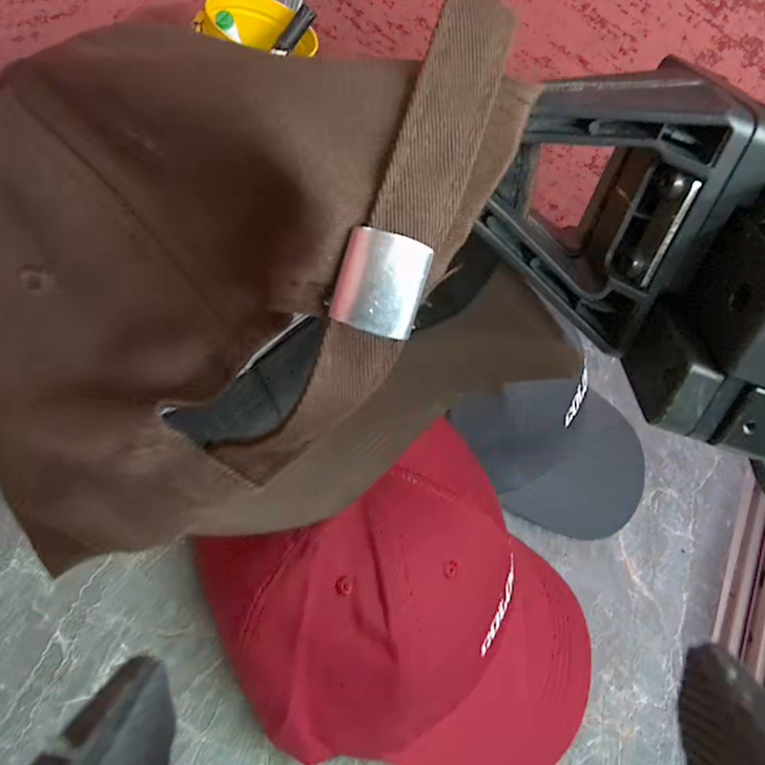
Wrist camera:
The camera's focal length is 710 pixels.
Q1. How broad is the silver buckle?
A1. 18mm.

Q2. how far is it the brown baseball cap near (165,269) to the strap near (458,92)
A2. 78mm.

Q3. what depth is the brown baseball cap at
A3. 166mm.

